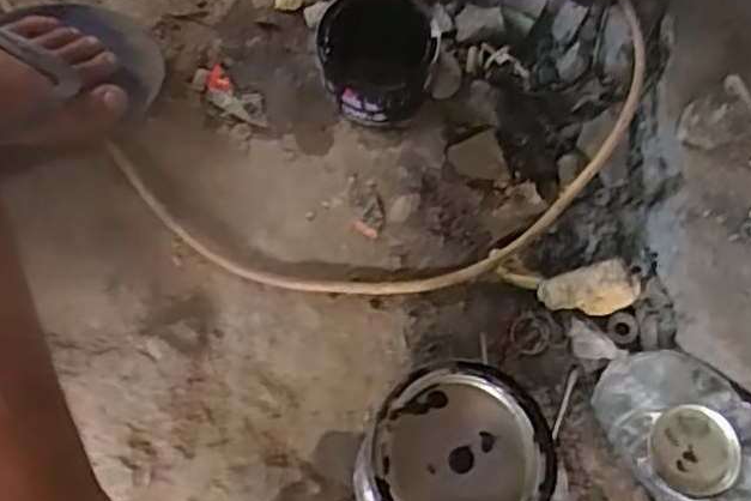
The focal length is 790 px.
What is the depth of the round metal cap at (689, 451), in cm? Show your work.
Edge pixels: (695, 404), (695, 499)
Actual span ~ 6.6 cm
Apparent span = 499 - 404 = 95 px
Depth = focal length * actual span / apparent span = 790 * 6.6 / 95 = 54.9 cm
